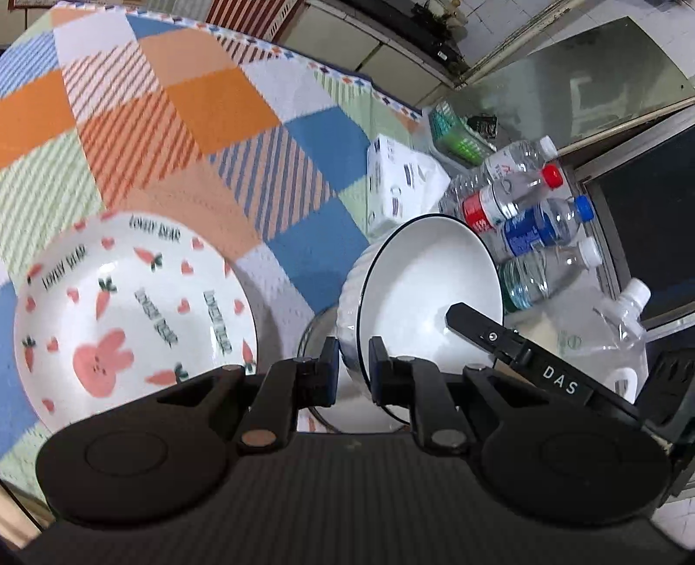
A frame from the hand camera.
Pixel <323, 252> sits 36 centimeters from the camera.
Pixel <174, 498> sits 4 centimeters from the camera.
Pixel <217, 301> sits 24 centimeters from the camera.
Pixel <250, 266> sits 31 centimeters from the camera.
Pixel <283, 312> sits 31 centimeters from the camera.
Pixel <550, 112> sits 72 centimeters from the camera.
